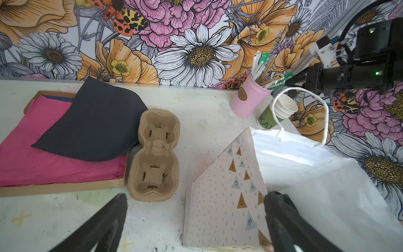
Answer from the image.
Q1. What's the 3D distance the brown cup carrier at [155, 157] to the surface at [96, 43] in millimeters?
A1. 356

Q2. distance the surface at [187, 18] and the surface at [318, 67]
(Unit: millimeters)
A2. 393

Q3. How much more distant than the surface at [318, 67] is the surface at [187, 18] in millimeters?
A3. 58

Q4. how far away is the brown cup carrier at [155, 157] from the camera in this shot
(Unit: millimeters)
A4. 338

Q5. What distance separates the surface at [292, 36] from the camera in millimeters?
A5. 606

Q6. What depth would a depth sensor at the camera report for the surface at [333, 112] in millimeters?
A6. 652

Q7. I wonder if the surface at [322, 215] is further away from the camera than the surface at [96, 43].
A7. No

